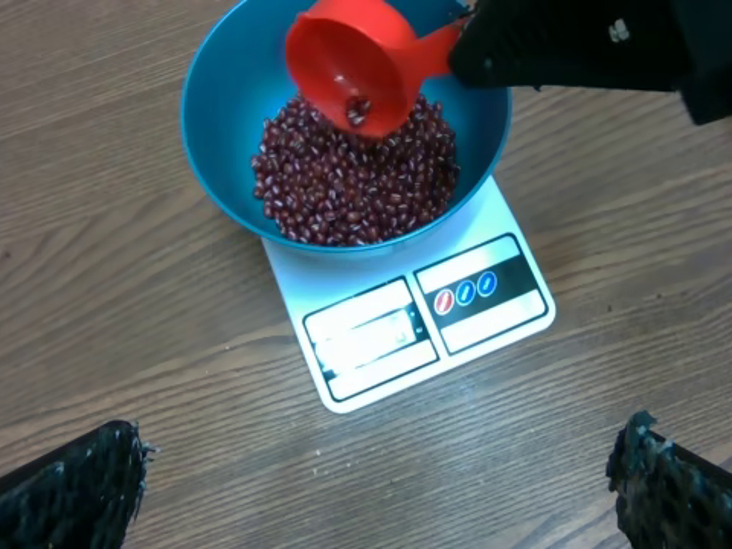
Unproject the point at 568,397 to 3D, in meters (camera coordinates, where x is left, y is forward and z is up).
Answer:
(-0.123, 0.296, -0.075)

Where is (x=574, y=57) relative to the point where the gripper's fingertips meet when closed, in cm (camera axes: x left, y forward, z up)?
(-6.6, 6.5, 10.6)

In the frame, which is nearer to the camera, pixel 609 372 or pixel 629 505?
pixel 629 505

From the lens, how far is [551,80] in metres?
0.168

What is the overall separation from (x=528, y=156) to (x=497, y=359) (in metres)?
0.145

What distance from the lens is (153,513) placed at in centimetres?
29.5

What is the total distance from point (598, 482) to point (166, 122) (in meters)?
0.380

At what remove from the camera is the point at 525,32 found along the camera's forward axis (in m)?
0.169

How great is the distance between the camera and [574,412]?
29.3cm

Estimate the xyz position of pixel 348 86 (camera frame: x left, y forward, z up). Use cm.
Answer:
(0.8, 22.8, 8.7)

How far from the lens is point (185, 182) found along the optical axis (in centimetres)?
35.9

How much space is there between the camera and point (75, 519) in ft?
0.260

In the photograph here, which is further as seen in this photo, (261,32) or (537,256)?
(537,256)

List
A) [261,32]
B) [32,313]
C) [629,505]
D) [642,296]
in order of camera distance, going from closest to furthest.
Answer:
[629,505] < [261,32] < [642,296] < [32,313]

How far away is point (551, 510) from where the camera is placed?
10.98 inches

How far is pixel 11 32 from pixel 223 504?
40.8 centimetres

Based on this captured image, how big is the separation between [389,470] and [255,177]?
0.193 m

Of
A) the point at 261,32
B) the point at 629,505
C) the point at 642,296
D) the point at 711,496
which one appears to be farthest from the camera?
the point at 642,296

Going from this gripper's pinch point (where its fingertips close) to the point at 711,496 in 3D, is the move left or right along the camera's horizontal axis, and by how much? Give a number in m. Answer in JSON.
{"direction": "right", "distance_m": 0.046}

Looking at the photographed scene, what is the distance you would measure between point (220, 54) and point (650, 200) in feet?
0.942

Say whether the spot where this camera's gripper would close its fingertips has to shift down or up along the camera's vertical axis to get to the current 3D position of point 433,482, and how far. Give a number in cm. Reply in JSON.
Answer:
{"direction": "down", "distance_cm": 8.8}

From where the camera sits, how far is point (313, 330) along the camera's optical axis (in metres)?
0.300

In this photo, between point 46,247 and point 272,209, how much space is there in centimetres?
18.0

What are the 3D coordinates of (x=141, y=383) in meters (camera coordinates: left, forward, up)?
(0.142, 0.319, -0.069)

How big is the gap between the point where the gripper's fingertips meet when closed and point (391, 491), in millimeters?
215

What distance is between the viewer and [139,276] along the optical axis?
0.340m
